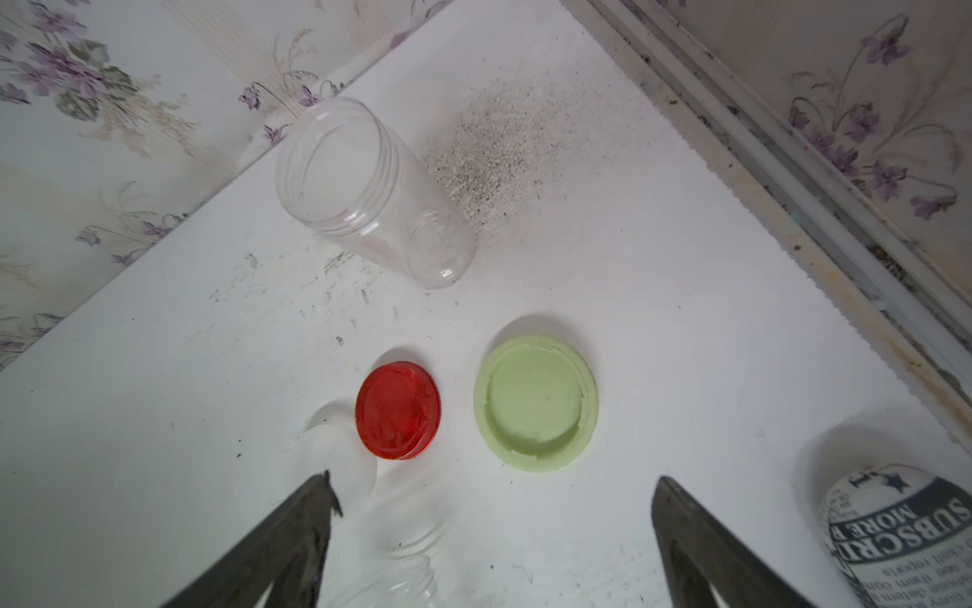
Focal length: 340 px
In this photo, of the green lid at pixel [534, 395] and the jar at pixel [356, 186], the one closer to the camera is the jar.
